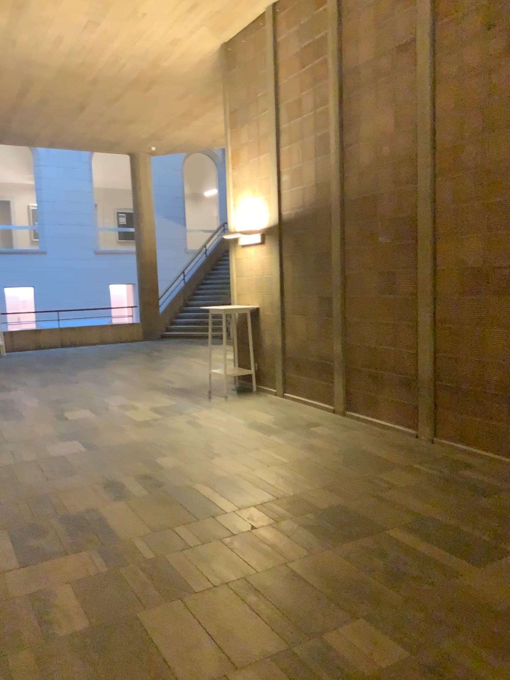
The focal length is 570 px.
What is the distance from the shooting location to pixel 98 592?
279 cm

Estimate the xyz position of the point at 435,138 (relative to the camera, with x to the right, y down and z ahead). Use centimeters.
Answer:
(157, -168, 488)

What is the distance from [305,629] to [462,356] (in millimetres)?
2950

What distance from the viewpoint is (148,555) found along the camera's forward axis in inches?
124

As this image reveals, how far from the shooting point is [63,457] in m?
4.87

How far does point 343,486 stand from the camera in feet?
13.5

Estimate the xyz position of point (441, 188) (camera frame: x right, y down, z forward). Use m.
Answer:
(1.60, -1.23, 4.84)

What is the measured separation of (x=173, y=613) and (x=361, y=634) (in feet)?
2.80

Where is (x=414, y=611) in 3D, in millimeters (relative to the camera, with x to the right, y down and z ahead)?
(729, 1264, 2568)

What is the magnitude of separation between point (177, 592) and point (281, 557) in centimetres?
62

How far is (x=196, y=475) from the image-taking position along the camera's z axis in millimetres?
4398

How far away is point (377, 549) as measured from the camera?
315cm

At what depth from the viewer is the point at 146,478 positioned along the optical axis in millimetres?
4355

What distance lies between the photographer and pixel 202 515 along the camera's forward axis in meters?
3.68

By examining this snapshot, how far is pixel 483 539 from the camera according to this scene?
3.25m

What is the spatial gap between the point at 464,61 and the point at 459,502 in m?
3.41
